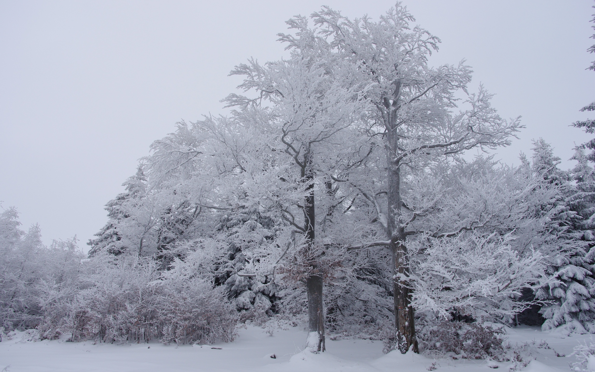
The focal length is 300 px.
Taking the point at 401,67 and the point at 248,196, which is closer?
the point at 248,196

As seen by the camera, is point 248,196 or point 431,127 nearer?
point 248,196

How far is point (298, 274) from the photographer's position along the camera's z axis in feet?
29.2

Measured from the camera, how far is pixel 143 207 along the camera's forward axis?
14680 millimetres

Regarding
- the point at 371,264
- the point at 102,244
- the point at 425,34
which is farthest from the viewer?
the point at 102,244

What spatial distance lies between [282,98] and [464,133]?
5.97m

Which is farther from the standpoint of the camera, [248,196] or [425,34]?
[425,34]

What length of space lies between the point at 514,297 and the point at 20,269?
21846 millimetres

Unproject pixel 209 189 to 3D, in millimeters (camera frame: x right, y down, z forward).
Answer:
(-2713, 118, 9227)

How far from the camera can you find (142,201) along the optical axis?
578 inches

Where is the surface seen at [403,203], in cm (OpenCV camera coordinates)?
(363, 59, 1027)

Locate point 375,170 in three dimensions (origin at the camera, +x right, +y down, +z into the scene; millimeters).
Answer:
(3022, -608, 11625)

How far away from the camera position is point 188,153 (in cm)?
1059

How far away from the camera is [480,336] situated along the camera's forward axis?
339 inches

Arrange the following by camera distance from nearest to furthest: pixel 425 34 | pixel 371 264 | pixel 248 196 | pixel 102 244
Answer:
pixel 248 196, pixel 425 34, pixel 371 264, pixel 102 244

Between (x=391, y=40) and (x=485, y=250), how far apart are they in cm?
732

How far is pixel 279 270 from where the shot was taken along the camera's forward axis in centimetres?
888

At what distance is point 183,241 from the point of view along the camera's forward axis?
15023 mm

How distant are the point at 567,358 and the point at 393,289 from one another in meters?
5.18

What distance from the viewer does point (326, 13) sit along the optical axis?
11.0 metres

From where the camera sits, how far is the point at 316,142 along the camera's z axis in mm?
9094

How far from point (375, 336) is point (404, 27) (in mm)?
11866

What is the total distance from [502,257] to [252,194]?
249 inches
